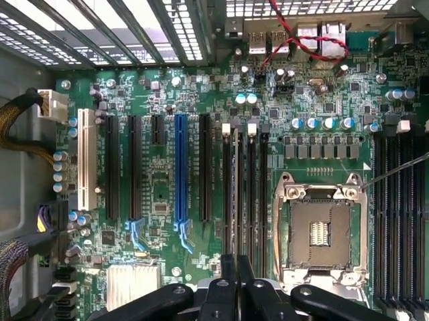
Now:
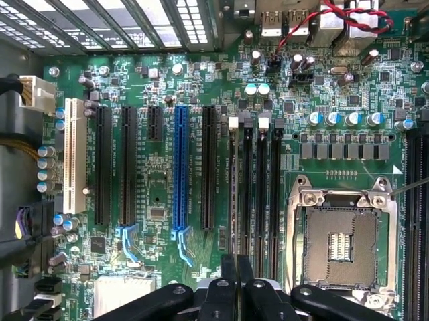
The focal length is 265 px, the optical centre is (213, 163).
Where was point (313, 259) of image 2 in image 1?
[296, 244]
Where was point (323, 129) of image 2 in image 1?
[303, 132]
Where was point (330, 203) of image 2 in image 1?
[311, 196]
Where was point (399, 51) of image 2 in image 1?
[366, 65]
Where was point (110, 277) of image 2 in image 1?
[120, 266]
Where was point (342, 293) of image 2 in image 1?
[321, 273]
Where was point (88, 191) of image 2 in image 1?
[99, 190]
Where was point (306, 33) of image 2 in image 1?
[287, 50]
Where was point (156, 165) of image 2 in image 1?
[159, 166]
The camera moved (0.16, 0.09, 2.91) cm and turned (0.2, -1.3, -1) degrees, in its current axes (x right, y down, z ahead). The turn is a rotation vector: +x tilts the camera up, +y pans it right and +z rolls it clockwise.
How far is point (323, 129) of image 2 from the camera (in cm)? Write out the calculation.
Same point in image 1: (303, 132)
Lens distortion: small
Corrected for the turn = (303, 132) rotated by (-0.2, 1.3, 1) degrees = (310, 134)
Disparity in x = 310 - 323 = -13 px
Pixels from centre = 310 - 213 = 97 px
Depth = (focal length * move right - pixels from centre * move ahead) / disparity = (265 * 0.16 - 97 * 2.91) / (-13) = (42.4 - 282.27) / (-13) = -239.87 / (-13) = 18.5 cm
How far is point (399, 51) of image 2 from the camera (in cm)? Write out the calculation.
Same point in image 1: (366, 65)
Lens distortion: small
Corrected for the turn = (366, 65) rotated by (-0.2, 1.3, 1) degrees = (376, 67)
Disparity in x = 376 - 399 = -23 px
Pixels from centre = 376 - 213 = 163 px
Depth = (focal length * move right - pixels from centre * move ahead) / disparity = (265 * 0.16 - 163 * 2.91) / (-23) = (42.4 - 474.33) / (-23) = -431.93 / (-23) = 18.8 cm
